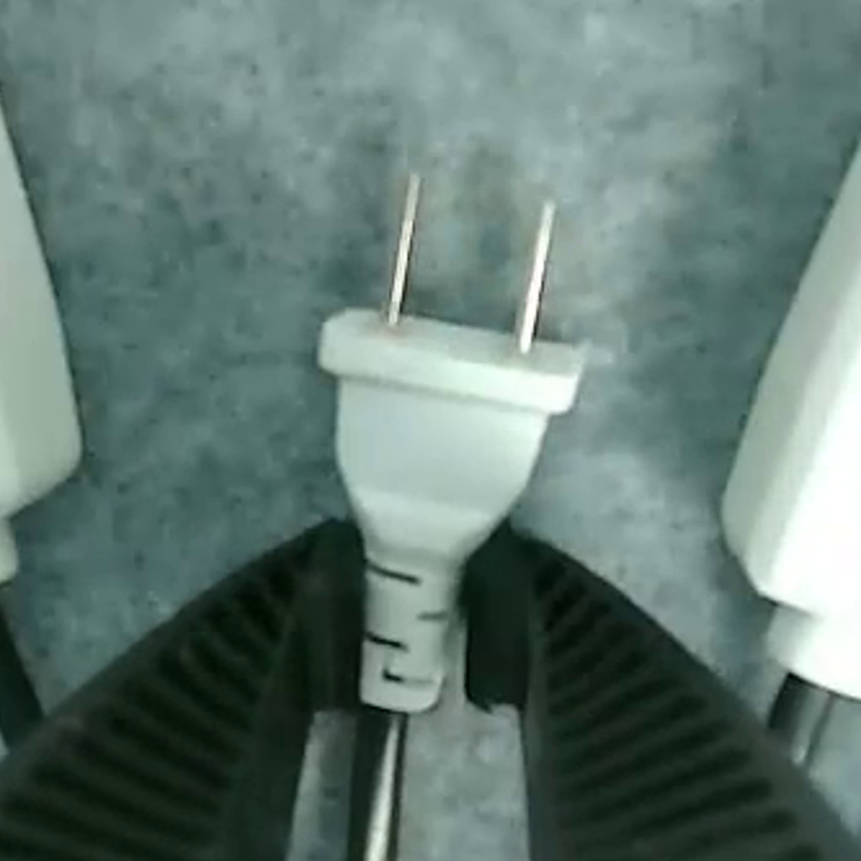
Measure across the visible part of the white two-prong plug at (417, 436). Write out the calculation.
Actual span: about 1.8 cm
Endpoints: (338, 400), (523, 485)
Apparent span = sqrt((523 - 338)^2 + (485 - 400)^2) = 204 px
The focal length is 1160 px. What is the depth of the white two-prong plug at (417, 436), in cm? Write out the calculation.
Depth = focal length * actual span / apparent span = 1160 * 1.8 / 204 = 10.2 cm
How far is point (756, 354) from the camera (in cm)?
10.2
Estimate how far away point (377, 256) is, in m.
0.103
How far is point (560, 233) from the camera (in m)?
0.101
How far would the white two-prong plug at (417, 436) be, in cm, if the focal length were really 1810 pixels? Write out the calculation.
Depth = focal length * actual span / apparent span = 1810 * 1.8 / 204 = 16.0 cm
